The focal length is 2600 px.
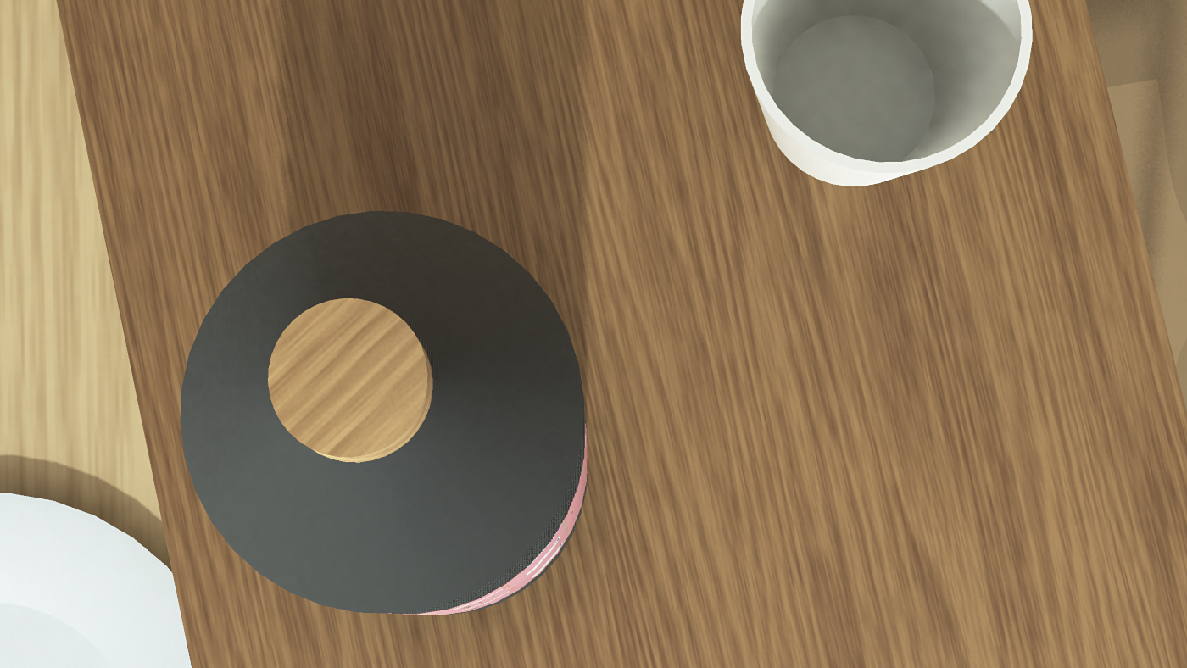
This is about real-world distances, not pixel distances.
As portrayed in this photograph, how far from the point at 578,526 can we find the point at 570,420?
9.38 inches

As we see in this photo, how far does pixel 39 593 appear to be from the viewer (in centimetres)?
103.2

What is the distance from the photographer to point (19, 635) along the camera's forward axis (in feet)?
3.39

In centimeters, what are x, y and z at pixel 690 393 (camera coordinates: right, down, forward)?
(3.0, 1.8, 80.0)

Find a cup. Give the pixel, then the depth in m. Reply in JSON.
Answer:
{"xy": [883, 80], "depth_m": 0.806}

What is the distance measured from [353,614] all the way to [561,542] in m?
0.09

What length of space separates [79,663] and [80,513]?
0.197 ft

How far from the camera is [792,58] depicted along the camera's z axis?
0.81 m

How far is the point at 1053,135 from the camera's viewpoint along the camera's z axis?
80.9 centimetres

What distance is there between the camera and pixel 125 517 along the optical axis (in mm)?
1042

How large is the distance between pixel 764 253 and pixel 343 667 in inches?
7.12

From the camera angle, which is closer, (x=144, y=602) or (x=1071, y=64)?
(x=1071, y=64)

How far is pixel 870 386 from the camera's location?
800mm

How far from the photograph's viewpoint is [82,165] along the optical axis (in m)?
1.06

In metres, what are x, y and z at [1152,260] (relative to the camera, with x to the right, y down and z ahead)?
(0.226, -0.030, 1.054)

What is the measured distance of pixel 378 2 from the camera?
2.669ft

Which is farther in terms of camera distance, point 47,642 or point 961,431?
point 47,642
